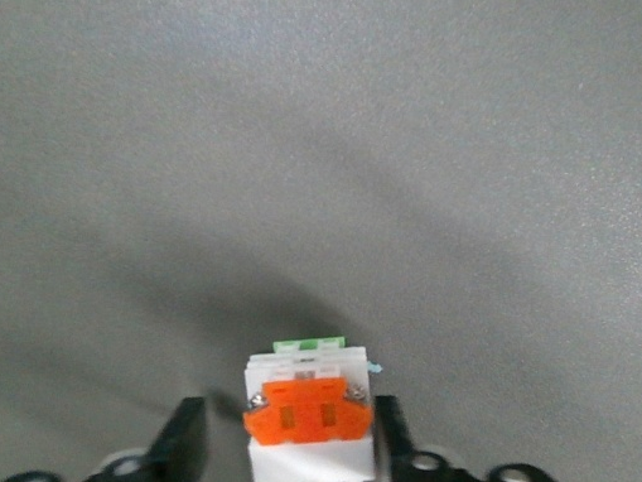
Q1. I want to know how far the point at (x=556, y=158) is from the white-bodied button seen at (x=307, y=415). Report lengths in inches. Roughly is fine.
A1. 4 in

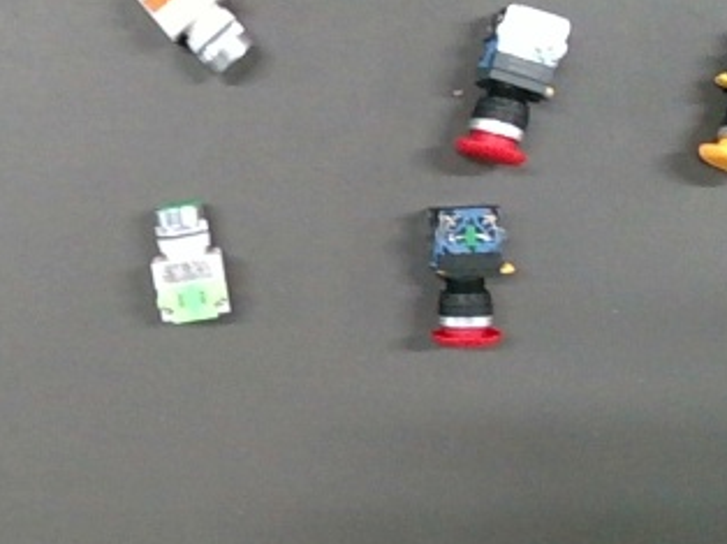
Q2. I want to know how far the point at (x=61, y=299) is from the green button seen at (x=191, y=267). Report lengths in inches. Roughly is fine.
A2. 3 in

